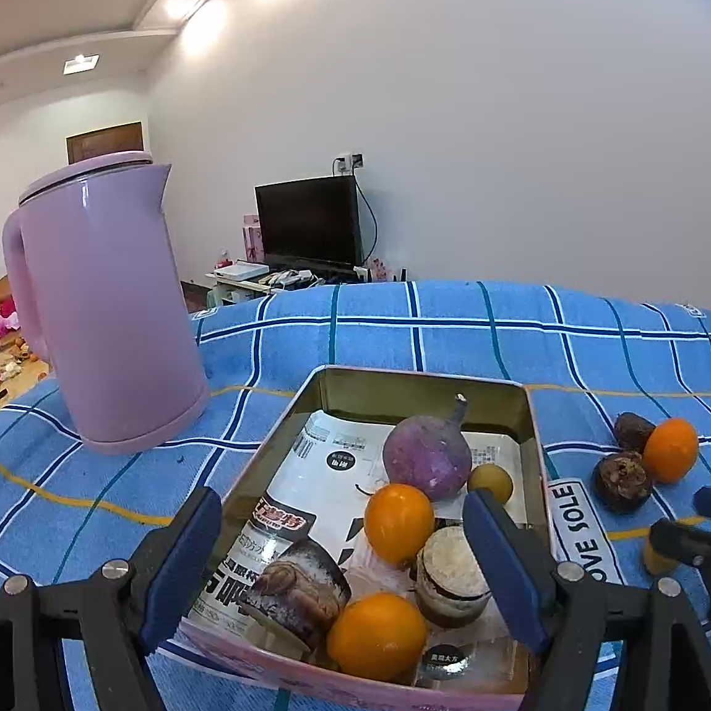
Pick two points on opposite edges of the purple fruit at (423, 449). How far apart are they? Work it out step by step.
Real size ≈ 4.8 cm
Opposite edges: (382, 453), (468, 446)
Apparent size = √((468 - 382)² + (453 - 446)²) = 86 px
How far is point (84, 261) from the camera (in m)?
0.21
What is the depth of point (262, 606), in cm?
12.5
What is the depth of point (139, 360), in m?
0.26
